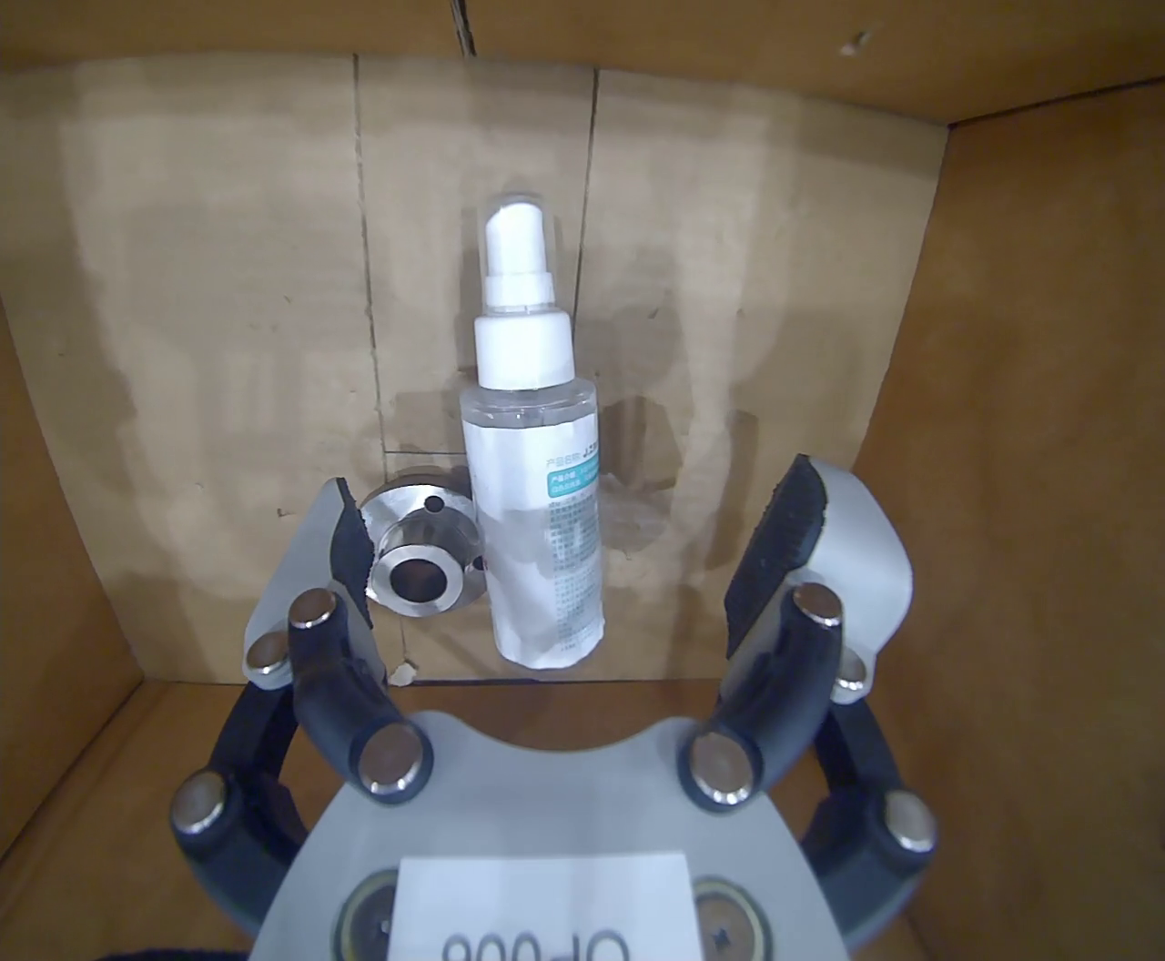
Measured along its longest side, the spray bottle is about 135 mm.
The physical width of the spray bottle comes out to 36 mm.
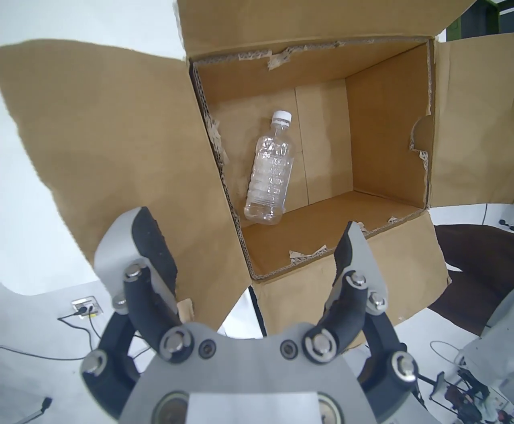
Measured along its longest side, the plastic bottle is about 183 mm.
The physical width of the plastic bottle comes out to 62 mm.
